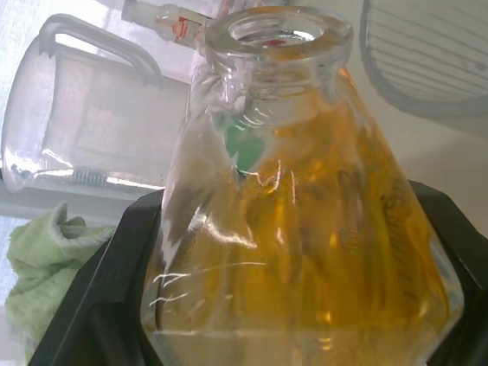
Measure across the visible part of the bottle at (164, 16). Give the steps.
Actual span ≈ 3.2 cm
Edges: (159, 35), (169, 4)
Span in pixels = √((169 - 159)² + (35 - 4)²) = 33 px
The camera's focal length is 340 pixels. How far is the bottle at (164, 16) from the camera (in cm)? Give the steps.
Depth = focal length × actual span / span in pixels = 340 × 3.2 / 33 = 33.0 cm
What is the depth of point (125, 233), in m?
0.07
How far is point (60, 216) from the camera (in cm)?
34.1
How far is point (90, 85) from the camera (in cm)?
36.0
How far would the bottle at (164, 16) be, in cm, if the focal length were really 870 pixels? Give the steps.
Depth = focal length × actual span / span in pixels = 870 × 3.2 / 33 = 84.4 cm
